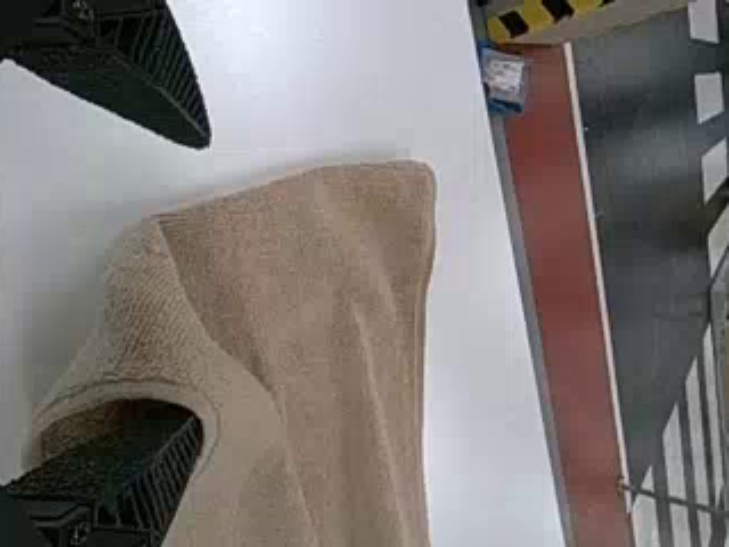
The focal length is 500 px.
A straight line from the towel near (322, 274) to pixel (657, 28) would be 5.06 metres long.
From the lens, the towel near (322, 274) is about 0.36 metres away.
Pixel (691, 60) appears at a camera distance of 5.06 metres.
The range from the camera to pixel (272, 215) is 0.33 metres.
